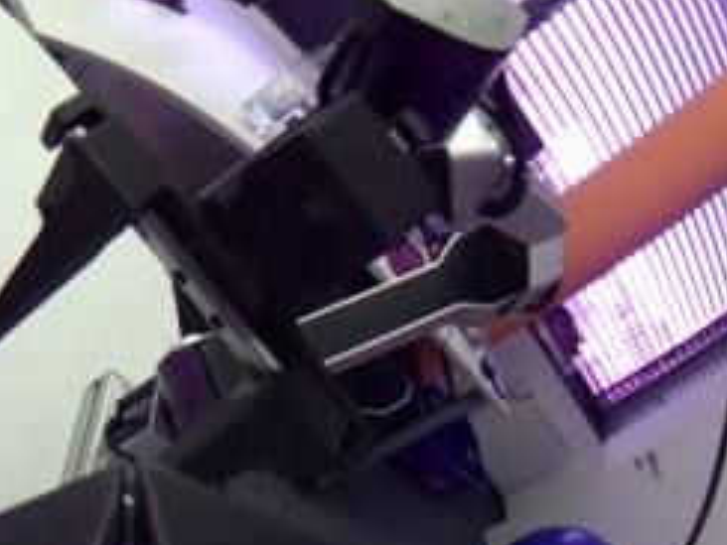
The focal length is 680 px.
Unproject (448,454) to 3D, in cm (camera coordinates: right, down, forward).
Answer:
(40.1, 77.2, 289.0)

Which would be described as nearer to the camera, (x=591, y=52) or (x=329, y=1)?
(x=329, y=1)

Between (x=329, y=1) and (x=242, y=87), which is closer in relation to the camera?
(x=242, y=87)

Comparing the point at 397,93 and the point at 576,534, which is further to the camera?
the point at 576,534

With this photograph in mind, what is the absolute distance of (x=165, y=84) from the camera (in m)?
1.159

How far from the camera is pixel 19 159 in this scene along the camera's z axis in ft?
2.206

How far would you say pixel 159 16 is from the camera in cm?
137.5

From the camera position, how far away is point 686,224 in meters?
3.064

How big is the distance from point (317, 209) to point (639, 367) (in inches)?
143.93

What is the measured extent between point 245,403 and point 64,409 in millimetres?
402

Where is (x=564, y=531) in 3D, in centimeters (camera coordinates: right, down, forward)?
(97.4, 110.3, 281.1)

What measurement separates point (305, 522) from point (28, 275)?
2.052 m

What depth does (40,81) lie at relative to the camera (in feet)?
2.631

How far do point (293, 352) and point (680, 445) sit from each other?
346.9cm

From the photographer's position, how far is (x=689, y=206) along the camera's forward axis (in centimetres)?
229.4

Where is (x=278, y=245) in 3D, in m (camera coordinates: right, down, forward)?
(-0.027, -0.009, 0.218)

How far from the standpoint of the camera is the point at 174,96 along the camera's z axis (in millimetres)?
1186

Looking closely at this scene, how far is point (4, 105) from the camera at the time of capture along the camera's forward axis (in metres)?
0.702

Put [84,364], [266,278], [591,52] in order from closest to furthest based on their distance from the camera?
[266,278] < [84,364] < [591,52]

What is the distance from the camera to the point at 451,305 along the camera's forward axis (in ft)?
1.633

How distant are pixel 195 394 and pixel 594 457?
347.3 cm

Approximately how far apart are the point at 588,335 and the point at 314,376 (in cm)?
337.4

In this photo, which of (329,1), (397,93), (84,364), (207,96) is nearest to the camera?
(397,93)
